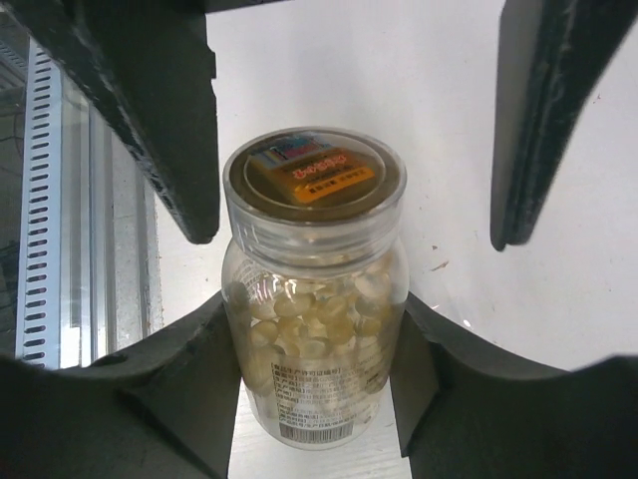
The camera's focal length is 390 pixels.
Query: Please tell me the depth of the surface at (241, 350) as seen from the camera.
A. 11 centimetres
B. 17 centimetres
Result: A. 11 centimetres
Query: Depth reading at the surface at (501, 299)?
A. 50 centimetres
B. 30 centimetres
C. 18 centimetres
D. 83 centimetres
Result: B. 30 centimetres
Query: Checking: how far is the surface at (492, 417) from my camera right now?
A. 12 centimetres
B. 6 centimetres
C. 3 centimetres
D. 1 centimetre
Result: B. 6 centimetres
